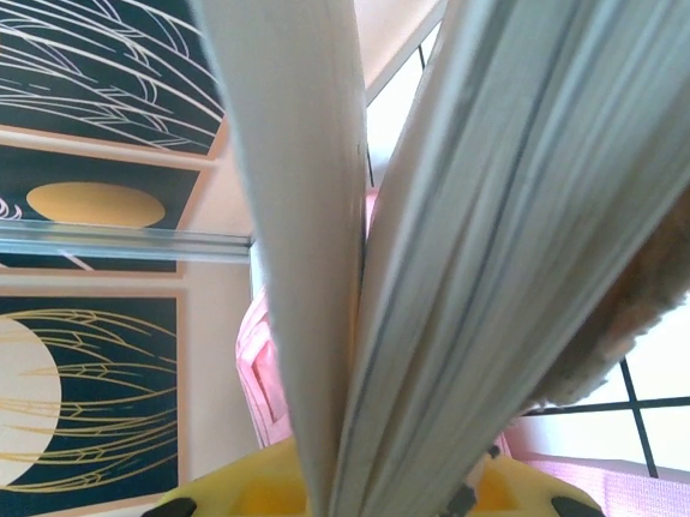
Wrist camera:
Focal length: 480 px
Of point (66, 371) and the book at (492, 220), the shallower in depth is the book at (492, 220).
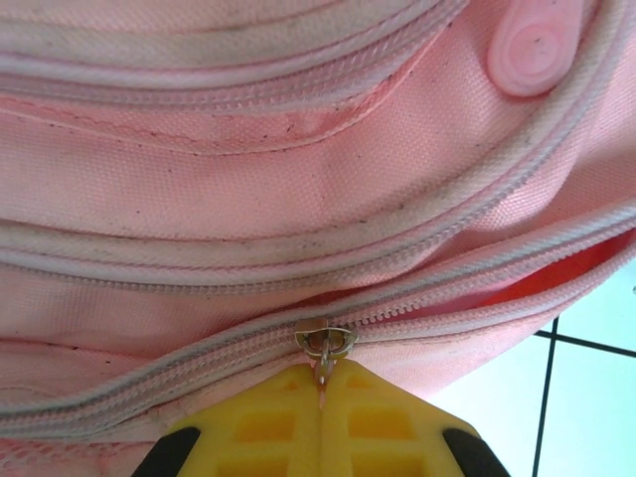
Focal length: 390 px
Of point (481, 176) and point (535, 351), the shallower in depth is point (481, 176).
